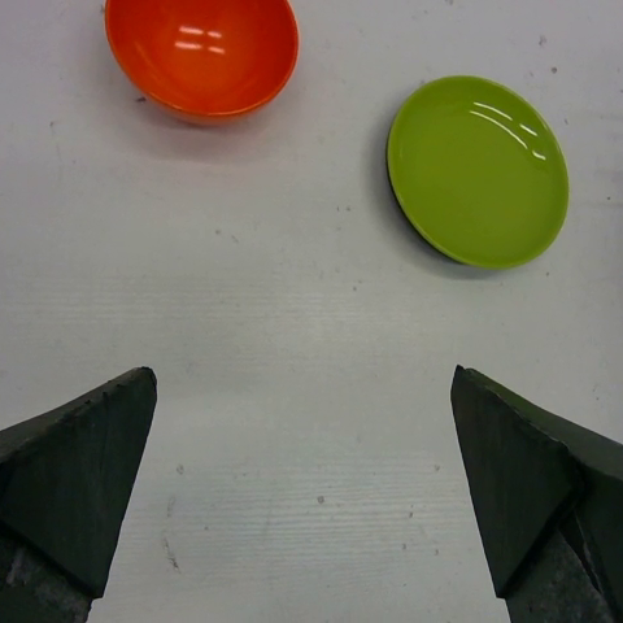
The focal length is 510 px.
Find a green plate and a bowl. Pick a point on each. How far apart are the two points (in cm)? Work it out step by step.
Green plate: at (475, 158), depth ≈ 38.8 cm
Bowl: at (209, 59), depth ≈ 33.4 cm
Difference across the image ≈ 19.9 cm
Depth difference = 38.8 - 33.4 = 5.4 cm
Straight-line distance = sqrt(difference across the image^2 + depth difference^2) = sqrt(19.9^2 + 5.4^2) = 20.6 cm
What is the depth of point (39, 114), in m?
0.319
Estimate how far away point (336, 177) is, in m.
0.365
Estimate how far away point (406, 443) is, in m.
0.351
